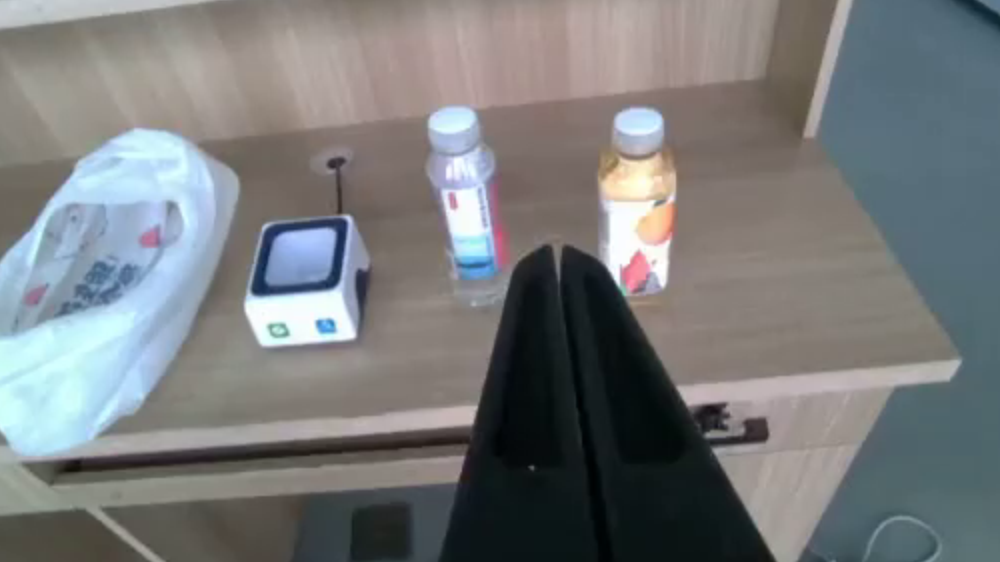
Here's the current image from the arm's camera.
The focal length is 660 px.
Quick check: width of the yellow bottle?
[1] 64 millimetres [2] 21 millimetres [3] 36 millimetres

1

